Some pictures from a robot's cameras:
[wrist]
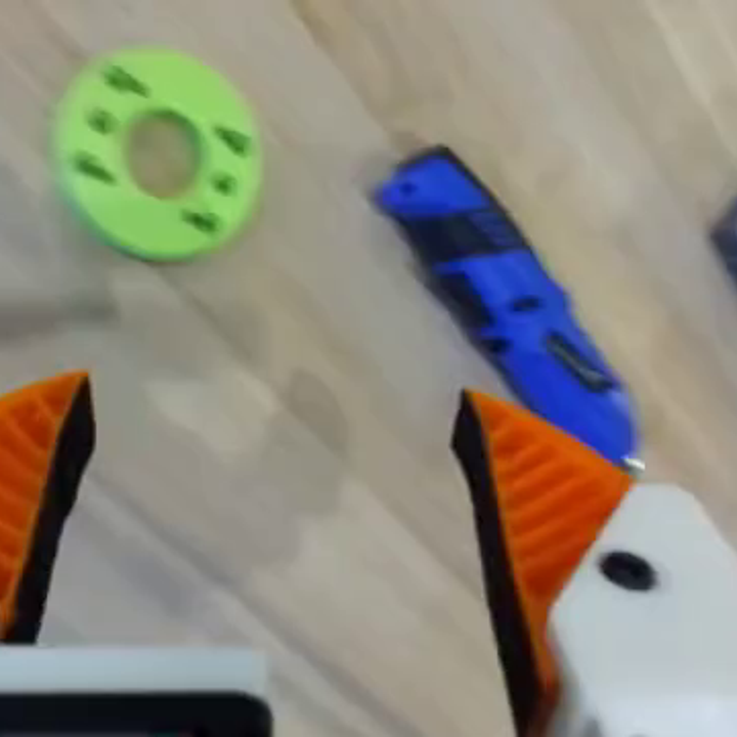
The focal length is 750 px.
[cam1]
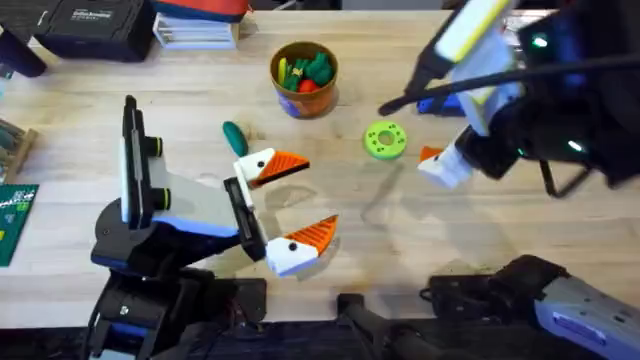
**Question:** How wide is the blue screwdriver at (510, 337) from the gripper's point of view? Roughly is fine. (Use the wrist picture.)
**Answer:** 5 centimetres

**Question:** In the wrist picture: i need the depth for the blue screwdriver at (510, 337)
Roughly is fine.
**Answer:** 38 centimetres

